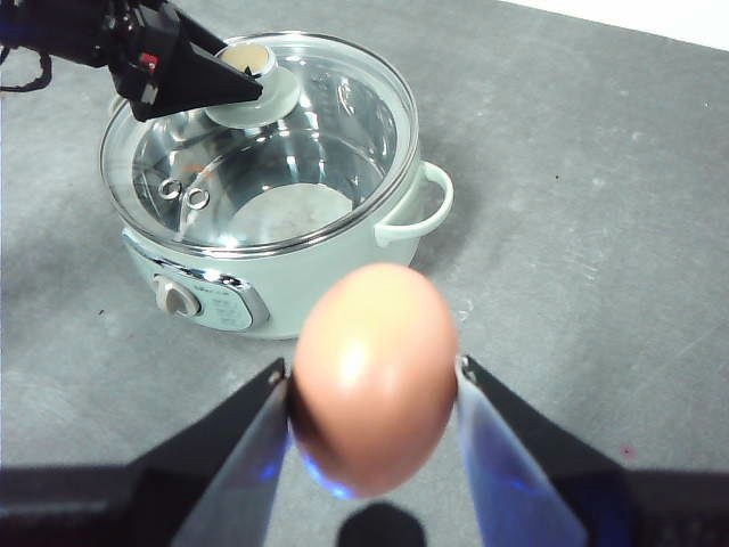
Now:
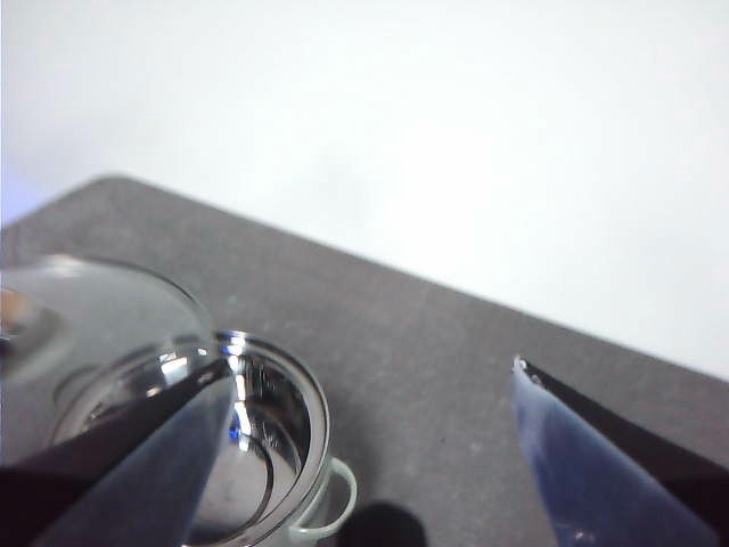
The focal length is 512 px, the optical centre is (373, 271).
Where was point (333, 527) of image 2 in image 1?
[425, 224]
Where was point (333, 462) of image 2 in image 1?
[425, 167]
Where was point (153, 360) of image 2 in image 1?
hidden
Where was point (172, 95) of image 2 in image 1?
out of view
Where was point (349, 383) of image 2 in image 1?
[443, 123]
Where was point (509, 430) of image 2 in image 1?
[643, 164]
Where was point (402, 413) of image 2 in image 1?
[508, 151]
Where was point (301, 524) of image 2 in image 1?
[387, 222]
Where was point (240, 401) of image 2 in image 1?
[318, 124]
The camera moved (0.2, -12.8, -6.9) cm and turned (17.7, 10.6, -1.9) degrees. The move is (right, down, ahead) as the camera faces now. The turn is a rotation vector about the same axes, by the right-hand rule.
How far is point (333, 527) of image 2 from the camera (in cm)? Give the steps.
Match in image 1: (425, 224)
Lens distortion: small
With the camera's turn undone = (425, 224) rotated by (-17.7, -10.6, 1.9) degrees = (328, 385)
Disparity in y = 385 - 527 = -142 px
Pixels from centre = 385 - 271 = 114 px
Depth = (focal length · move down - pixels from centre · move ahead) / disparity = (512 · (-12.8) - 114 · (-6.9)) / (-142) = (-6553.6 - (-786.6)) / (-142) = -5767 / (-142) = 40.6 cm
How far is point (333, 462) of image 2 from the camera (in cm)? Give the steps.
Match in image 1: (425, 167)
Lens distortion: small
With the camera's turn undone = (425, 167) rotated by (-17.7, -10.6, 1.9) degrees = (330, 327)
Disparity in y = 327 - 462 = -135 px
Pixels from centre = 327 - 271 = 56 px
Depth = (focal length · move down - pixels from centre · move ahead) / disparity = (512 · (-12.8) - 56 · (-6.9)) / (-135) = (-6553.6 - (-386.4)) / (-135) = -6167.2 / (-135) = 45.7 cm
